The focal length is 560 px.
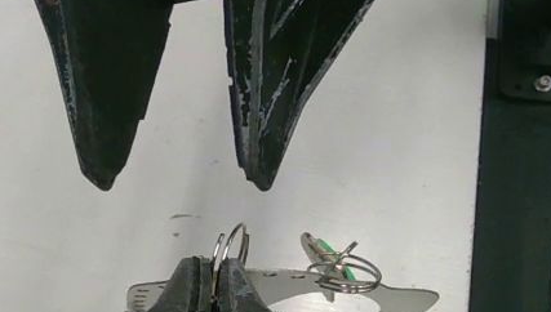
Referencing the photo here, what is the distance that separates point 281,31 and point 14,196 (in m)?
0.396

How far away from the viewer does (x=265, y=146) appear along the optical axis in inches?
5.72

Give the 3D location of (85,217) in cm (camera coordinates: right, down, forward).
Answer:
(-16.1, 5.2, 46.1)

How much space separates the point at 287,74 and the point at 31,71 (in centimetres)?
43.9

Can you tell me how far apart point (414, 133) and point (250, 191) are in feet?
0.481

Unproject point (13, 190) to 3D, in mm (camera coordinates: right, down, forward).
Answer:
(-230, 30, 472)

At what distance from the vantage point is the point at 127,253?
44.8 cm

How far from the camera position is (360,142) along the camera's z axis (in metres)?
0.485

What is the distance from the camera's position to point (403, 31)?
0.527m

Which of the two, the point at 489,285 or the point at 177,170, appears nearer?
the point at 489,285

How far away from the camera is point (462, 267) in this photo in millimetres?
440

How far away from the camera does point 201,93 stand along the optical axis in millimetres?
509

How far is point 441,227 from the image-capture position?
1.488ft

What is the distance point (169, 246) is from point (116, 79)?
29.6cm

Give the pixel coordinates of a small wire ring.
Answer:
[223, 250]

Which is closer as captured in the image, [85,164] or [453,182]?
[85,164]

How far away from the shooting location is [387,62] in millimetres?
515

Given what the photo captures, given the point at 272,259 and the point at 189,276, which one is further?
the point at 272,259
